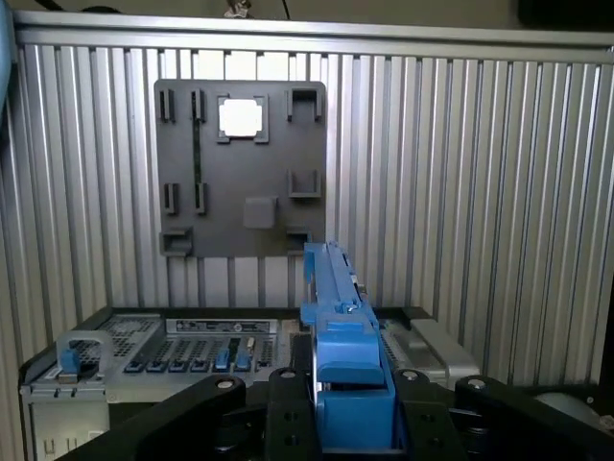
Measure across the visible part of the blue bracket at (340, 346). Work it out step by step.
True size ≈ 2.0 cm
Opposite edges: (314, 350), (381, 340)
Apparent size = √((381 − 314)² + (350 − 340)²) = 68 px
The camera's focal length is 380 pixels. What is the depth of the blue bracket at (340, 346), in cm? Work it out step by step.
Distance = focal length × true size / apparent size = 380 × 2.0 / 68 = 11.2 cm
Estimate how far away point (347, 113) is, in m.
0.484
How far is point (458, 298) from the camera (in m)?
0.522
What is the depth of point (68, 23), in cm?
44.3
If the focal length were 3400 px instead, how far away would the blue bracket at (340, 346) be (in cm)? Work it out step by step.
Distance = focal length × true size / apparent size = 3400 × 2.0 / 68 = 100.0 cm
